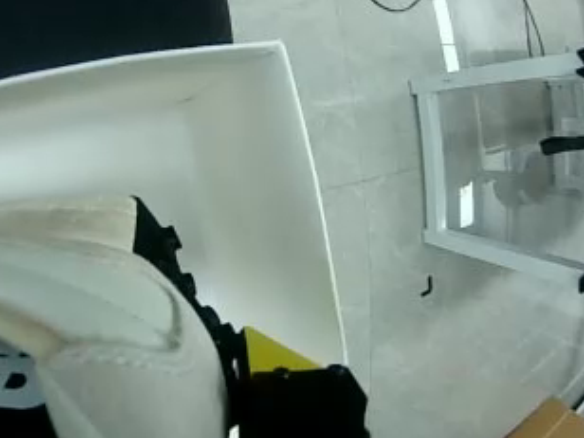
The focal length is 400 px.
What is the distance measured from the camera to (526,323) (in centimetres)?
187.8

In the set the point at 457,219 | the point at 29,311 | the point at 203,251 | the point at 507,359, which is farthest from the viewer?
the point at 507,359

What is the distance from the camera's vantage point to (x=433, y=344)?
1.515 meters

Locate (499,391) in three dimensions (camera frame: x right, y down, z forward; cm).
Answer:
(122.2, 96.9, 189.9)

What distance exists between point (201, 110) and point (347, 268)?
110.2 cm

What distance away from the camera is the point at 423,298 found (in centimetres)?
143.5

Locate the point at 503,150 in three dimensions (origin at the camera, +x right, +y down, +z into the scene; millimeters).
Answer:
(913, -262, 1515)

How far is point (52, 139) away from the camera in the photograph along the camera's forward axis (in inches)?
7.59

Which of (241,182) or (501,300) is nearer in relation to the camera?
(241,182)

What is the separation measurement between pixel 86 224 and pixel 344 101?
1.118 metres

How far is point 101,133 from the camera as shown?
205 millimetres

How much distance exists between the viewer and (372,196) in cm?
125.0

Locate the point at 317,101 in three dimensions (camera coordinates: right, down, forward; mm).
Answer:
(81, -334, 1118)

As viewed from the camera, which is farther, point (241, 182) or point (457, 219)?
point (457, 219)

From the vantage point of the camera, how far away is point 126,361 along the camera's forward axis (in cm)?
6.6

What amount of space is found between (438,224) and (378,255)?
24.8 cm

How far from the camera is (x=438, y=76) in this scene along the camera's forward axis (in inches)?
44.87

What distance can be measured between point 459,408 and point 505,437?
899 millimetres

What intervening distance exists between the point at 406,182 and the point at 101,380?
1.321 m

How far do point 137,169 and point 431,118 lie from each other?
3.951ft

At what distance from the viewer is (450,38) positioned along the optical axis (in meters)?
1.322

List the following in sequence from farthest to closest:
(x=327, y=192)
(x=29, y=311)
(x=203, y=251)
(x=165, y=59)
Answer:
1. (x=327, y=192)
2. (x=203, y=251)
3. (x=165, y=59)
4. (x=29, y=311)

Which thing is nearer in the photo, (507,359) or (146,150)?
(146,150)
